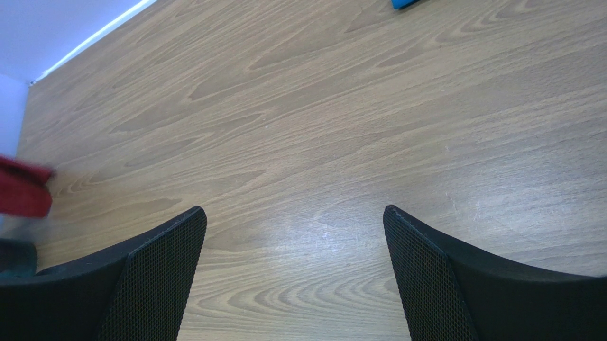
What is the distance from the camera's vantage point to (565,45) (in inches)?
9.55

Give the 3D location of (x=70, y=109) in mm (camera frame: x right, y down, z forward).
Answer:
(-473, -126, 620)

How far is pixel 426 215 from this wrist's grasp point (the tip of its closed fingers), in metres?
0.158

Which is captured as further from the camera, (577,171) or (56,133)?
(56,133)

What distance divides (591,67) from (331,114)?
0.212 metres

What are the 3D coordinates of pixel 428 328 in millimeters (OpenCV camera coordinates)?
(39, 50, 97)

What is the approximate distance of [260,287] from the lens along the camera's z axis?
321 millimetres

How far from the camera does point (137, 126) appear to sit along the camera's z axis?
0.492 meters

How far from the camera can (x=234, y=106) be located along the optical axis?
40.0 centimetres

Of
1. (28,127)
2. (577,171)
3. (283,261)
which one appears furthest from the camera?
(28,127)

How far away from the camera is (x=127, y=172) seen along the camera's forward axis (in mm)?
476

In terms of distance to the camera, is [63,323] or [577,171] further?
[577,171]

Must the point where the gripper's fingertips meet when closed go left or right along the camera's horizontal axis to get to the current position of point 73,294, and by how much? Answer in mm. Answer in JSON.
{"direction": "left", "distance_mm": 45}

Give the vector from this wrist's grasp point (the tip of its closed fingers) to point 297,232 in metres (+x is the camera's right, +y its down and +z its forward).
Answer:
(-0.002, 0.042, 0.166)

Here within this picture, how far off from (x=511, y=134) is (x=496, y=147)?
1.5cm

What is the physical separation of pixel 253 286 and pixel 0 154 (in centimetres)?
73.9

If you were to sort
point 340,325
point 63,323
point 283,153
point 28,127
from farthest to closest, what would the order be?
point 28,127 → point 283,153 → point 340,325 → point 63,323

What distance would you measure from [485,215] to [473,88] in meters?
0.110

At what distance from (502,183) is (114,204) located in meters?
0.505

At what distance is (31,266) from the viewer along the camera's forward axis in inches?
20.93

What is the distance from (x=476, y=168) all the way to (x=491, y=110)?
0.051 meters

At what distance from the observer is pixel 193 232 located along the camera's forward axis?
0.135 m

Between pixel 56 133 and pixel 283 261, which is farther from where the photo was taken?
pixel 56 133

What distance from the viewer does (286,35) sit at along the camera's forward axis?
0.386m

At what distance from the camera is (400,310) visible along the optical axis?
0.254 meters

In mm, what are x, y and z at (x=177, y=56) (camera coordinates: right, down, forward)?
(-201, -183, 487)

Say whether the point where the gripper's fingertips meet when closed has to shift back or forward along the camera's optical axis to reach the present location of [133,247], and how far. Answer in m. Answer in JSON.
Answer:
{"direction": "back", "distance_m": 0.055}
